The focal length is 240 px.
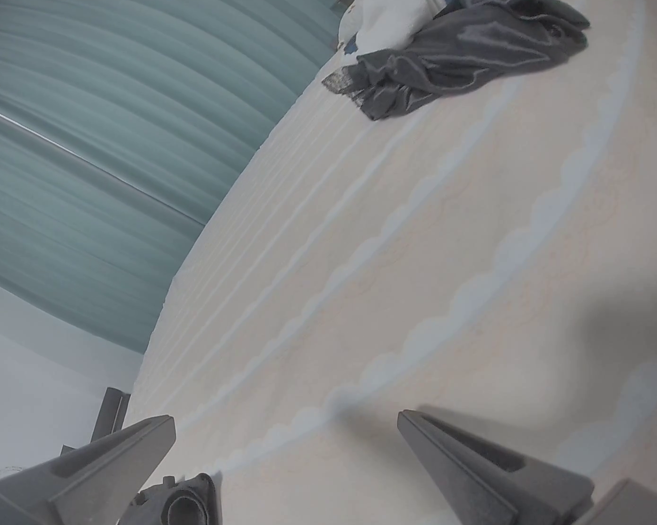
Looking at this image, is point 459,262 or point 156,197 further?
point 156,197

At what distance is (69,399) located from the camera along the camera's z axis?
43.84 inches

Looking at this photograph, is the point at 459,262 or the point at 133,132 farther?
the point at 133,132

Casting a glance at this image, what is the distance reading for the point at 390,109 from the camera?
0.241 meters

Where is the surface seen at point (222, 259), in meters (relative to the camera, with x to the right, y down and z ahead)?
(-0.228, -0.011, 0.498)

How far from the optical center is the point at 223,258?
0.495 m

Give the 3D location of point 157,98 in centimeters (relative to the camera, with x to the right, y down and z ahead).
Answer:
(-88.4, -95.4, 103.0)

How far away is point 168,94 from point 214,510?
1.660m

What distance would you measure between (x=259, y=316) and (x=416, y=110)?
0.842 ft

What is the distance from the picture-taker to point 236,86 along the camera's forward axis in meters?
1.151

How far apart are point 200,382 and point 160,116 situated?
1.500 meters

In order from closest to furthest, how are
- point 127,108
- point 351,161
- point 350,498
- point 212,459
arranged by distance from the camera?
point 350,498 → point 212,459 → point 351,161 → point 127,108

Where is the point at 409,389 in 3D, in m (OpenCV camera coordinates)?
(0.039, 0.056, 0.102)

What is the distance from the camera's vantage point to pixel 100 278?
137.3 centimetres

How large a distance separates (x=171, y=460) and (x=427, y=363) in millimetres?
342

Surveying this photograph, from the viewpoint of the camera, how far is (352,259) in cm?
18.0

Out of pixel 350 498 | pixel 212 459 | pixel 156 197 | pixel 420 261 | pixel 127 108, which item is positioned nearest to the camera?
pixel 350 498

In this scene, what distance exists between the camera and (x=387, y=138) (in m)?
0.233

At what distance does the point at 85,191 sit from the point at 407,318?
190.2 cm

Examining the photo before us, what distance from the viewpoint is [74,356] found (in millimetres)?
1328

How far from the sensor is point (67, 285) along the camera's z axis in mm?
1274

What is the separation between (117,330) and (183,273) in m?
1.508

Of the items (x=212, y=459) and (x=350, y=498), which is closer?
(x=350, y=498)
